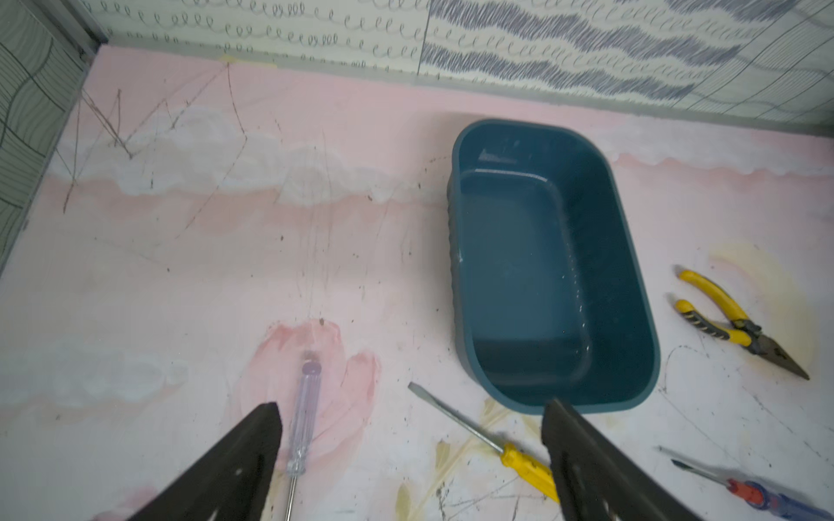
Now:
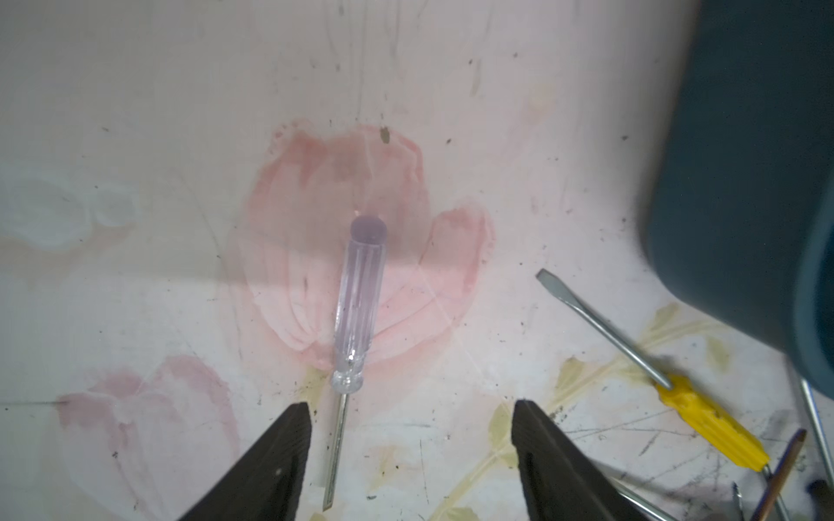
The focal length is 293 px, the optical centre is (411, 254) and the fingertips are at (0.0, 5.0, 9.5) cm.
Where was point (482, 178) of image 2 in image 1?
[371, 336]
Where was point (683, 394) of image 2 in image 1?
[509, 453]
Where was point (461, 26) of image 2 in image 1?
[354, 274]
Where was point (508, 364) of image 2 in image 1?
[401, 451]
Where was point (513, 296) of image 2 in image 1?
[397, 401]
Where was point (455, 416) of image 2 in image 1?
[371, 499]
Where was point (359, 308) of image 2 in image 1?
[304, 416]
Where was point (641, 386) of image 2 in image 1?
[492, 457]
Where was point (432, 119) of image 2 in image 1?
[344, 312]
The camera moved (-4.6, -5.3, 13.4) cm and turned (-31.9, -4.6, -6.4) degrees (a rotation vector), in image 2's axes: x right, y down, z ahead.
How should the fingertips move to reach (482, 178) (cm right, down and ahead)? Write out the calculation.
Same point in image 1: (371, 336)
Lens distortion: small
With the camera's turn undone = (371, 336) rotated by (31.9, 4.6, 6.4) degrees = (396, 165)
Disparity in x = 396 - 482 = -86 px
Pixels from centre = 396 - 411 = -15 px
Depth = (focal length * move right - pixels from centre * move ahead) / disparity = (293 * (-4.6) - (-15) * 13.4) / (-86) = (-1347.8 - (-201)) / (-86) = -1146.8 / (-86) = 13.3 cm
Right of the camera ~ 3.2 cm
Down from the camera ~ -3.2 cm
Offset = (right, down, depth) - fingertips = (3.2, -3.2, 13.3) - (0.0, 5.0, 9.5) = (3.2, -8.2, 3.8) cm
Between the fingers? no
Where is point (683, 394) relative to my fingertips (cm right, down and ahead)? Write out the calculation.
Same point in image 1: (509, 453)
Lens distortion: small
With the camera's turn undone = (509, 453) rotated by (31.9, 4.6, 6.4) degrees = (505, 277)
Disparity in x = 505 - 683 = -178 px
Pixels from centre = 505 - 411 = 94 px
Depth = (focal length * move right - pixels from centre * move ahead) / disparity = (293 * (-4.6) - 94 * 13.4) / (-178) = (-1347.8 - 1259.6) / (-178) = -2607.4 / (-178) = 14.6 cm
Right of the camera ~ 13.6 cm
Down from the camera ~ 6.6 cm
Offset = (right, down, depth) - fingertips = (13.6, 6.6, 14.6) - (0.0, 5.0, 9.5) = (13.6, 1.6, 5.1) cm
Between the fingers? no
